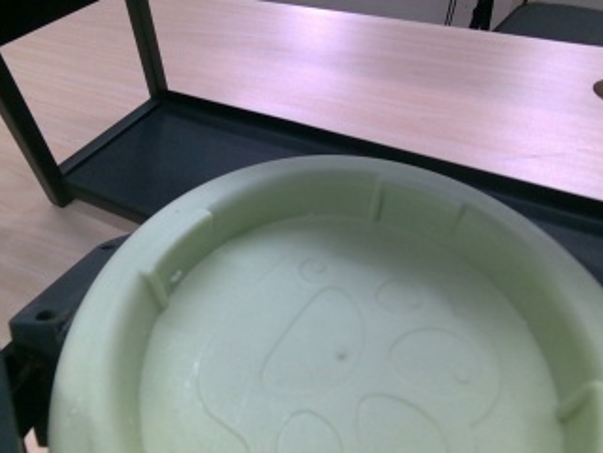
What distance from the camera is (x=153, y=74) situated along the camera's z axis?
268 millimetres

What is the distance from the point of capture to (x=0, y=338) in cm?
17.9

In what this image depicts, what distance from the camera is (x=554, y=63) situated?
13.99 inches

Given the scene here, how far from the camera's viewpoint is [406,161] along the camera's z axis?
0.227 m

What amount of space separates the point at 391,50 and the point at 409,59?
0.96 inches

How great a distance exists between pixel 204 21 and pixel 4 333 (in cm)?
36.3

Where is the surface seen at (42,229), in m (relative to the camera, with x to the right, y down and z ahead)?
(-0.147, 0.002, 0.224)

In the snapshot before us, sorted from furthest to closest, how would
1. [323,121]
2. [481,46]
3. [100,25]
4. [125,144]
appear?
[100,25] > [481,46] > [323,121] > [125,144]

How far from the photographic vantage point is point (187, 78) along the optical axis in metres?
0.344

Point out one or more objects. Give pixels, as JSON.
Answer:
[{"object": "pale green bowl", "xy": [366, 319]}]

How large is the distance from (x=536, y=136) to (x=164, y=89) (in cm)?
25.4

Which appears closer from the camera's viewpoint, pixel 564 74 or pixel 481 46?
pixel 564 74

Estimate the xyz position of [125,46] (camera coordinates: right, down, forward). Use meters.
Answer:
(-0.171, -0.175, 0.388)

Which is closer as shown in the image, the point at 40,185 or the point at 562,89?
the point at 40,185

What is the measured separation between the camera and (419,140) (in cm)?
27.9

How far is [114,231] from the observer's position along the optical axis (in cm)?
22.3

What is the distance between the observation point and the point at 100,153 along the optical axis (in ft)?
0.799

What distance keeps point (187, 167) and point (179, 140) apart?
0.027m
